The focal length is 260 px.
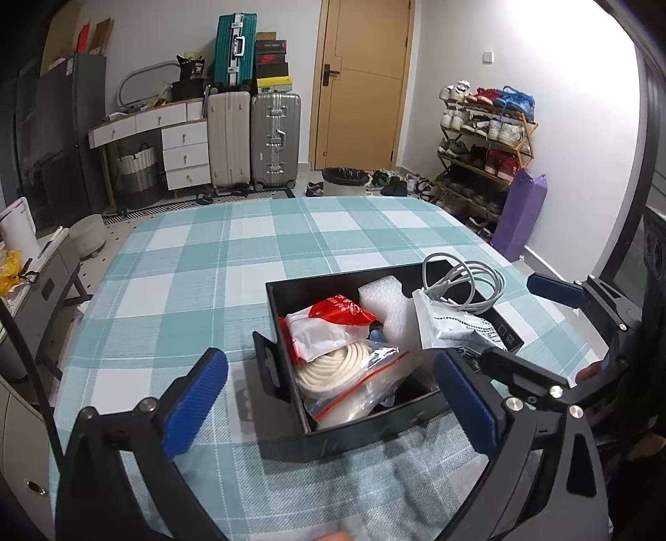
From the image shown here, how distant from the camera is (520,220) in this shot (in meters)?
1.08

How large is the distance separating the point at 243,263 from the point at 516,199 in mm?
1373

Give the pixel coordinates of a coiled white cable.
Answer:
[462, 287]

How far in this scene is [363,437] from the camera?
0.447 ft

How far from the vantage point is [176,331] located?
0.22 meters

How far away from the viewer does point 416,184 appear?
1.92 metres

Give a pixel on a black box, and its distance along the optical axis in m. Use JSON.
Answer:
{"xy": [291, 291], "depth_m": 0.197}

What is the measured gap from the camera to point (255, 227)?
40.6 centimetres

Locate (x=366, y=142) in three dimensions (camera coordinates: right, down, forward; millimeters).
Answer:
(337, -1315, 2255)

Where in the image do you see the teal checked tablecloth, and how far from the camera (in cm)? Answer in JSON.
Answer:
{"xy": [233, 266], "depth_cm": 31.8}

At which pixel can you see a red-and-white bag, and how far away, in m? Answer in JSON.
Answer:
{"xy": [329, 318], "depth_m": 0.168}

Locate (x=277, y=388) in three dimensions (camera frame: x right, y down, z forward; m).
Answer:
(-0.033, 0.068, 0.142)

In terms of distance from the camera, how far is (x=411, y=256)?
0.38 m

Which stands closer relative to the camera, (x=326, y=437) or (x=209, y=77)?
(x=326, y=437)

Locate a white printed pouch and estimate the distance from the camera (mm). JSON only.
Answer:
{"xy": [454, 329], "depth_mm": 138}

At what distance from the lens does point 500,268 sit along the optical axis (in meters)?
0.38

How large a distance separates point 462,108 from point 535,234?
36.78 inches

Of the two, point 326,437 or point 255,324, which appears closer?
point 326,437

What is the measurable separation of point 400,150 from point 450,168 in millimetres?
887

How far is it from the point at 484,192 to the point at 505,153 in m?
0.32

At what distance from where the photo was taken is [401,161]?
2439mm

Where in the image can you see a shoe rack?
[483, 142]

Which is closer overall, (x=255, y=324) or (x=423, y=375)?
(x=423, y=375)
